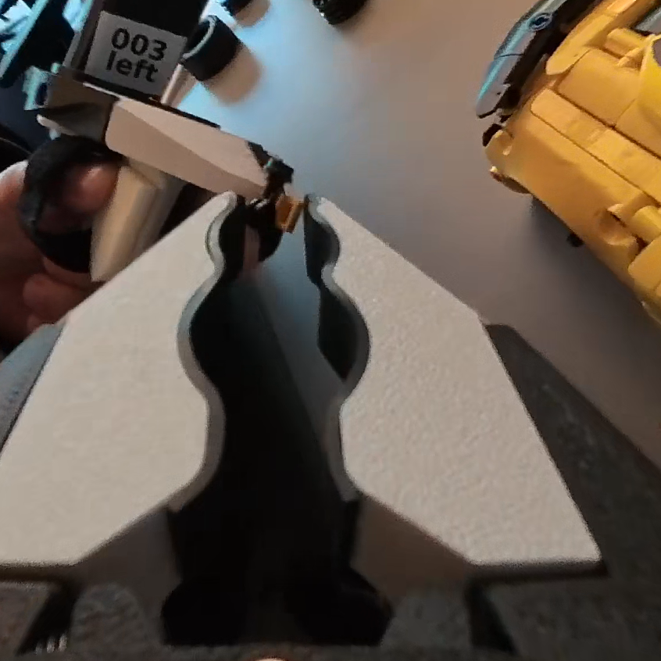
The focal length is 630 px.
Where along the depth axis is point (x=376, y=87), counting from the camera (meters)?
~0.312 m
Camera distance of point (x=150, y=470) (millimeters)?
~73 mm
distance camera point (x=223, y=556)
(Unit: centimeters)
~21.5 cm
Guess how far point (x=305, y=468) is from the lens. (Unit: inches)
~8.8 in
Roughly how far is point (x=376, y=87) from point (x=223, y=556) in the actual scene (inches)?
~9.0 in
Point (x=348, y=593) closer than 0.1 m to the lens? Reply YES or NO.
NO
